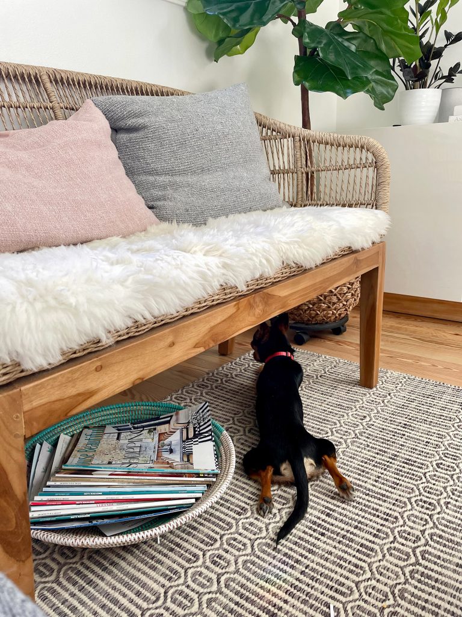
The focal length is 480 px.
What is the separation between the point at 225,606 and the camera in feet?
2.26

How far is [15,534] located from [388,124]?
219 centimetres

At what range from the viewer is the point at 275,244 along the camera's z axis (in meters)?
0.89

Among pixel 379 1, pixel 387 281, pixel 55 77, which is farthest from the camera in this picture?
pixel 387 281

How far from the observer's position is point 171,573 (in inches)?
29.5

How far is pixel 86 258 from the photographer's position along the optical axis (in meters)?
0.71

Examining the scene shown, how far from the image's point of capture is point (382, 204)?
4.64 ft

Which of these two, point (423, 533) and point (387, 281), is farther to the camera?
point (387, 281)

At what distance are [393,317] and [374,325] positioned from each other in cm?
74

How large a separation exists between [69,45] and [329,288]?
101 cm

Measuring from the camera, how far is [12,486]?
517mm

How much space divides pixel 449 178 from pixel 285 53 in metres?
0.89

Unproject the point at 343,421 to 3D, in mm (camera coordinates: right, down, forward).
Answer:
(278, 279, 1195)

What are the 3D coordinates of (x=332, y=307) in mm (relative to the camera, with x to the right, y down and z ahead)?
(359, -3, 1701)

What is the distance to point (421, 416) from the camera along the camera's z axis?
1214mm

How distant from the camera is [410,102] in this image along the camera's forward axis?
1855 millimetres

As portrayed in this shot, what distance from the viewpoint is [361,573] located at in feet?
2.43

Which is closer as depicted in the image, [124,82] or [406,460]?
[406,460]

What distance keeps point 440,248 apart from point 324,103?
0.93 meters

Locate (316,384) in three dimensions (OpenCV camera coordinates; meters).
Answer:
(0.25, 0.22, 1.40)

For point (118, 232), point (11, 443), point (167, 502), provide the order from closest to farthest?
point (11, 443) → point (167, 502) → point (118, 232)

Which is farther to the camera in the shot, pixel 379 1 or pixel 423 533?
pixel 379 1

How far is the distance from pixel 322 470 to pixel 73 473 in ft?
1.52
